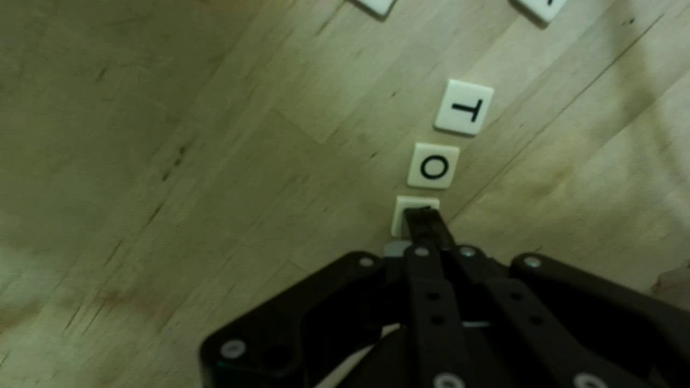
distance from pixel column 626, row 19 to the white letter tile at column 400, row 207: 11.0 cm.
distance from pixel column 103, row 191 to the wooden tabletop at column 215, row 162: 4.5 cm.
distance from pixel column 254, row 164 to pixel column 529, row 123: 11.3 cm.
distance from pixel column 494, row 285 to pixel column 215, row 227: 11.5 cm.
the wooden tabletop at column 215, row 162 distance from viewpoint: 15.5 cm.
